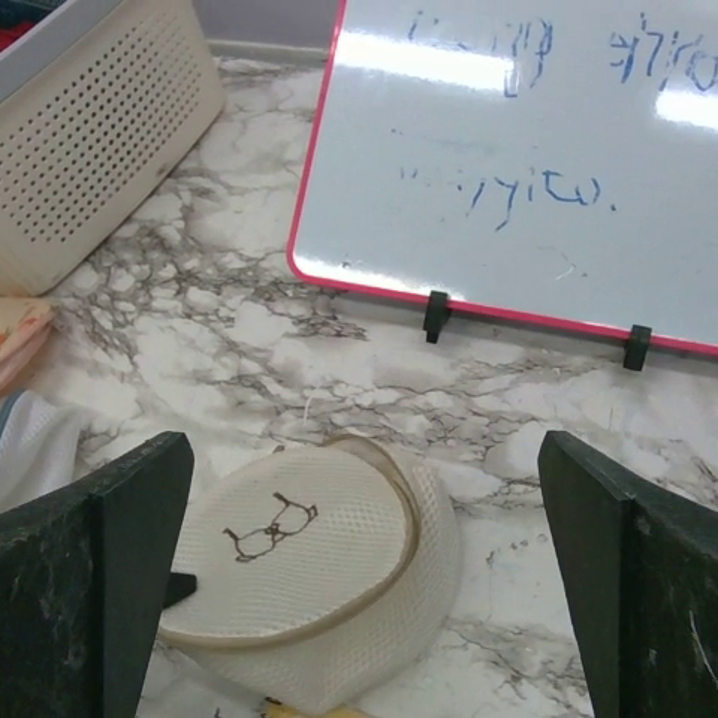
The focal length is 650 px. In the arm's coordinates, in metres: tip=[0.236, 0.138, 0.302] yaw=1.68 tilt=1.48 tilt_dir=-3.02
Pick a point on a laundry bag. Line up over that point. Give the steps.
Laundry bag: at (317, 549)
Where the gripper would land: (462, 665)
Error right in the image ≈ -0.073 m
Error up in the image ≈ 0.052 m
Image right, in the arm's axes = (cos(yaw), sin(yaw)) = (cos(1.68), sin(1.68)) = (-0.109, 0.994)
Image up, in the arm's axes = (-sin(yaw), cos(yaw)) = (-0.994, -0.109)
Move = error right * image right + error up * image up = -0.073 * (-0.109, 0.994) + 0.052 * (-0.994, -0.109) = (-0.044, -0.078) m
Goal = tip + move = (0.236, 0.138) + (-0.044, -0.078) = (0.192, 0.060) m
Distance to move = sqrt((-0.044)^2 + (-0.078)^2) = 0.090 m
Lined up to begin with (within 0.02 m)? 0.090 >= 0.02, so no
